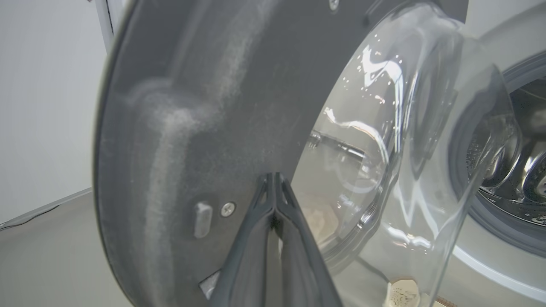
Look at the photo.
The spot at (503, 224) sits 35.3 centimetres from the camera.
The real-world distance between the spot at (468, 282) and the spot at (490, 211) is approximately 16.0 centimetres.
The segment joining the spot at (503, 224) and the spot at (492, 283) has a length of 12.2 centimetres.
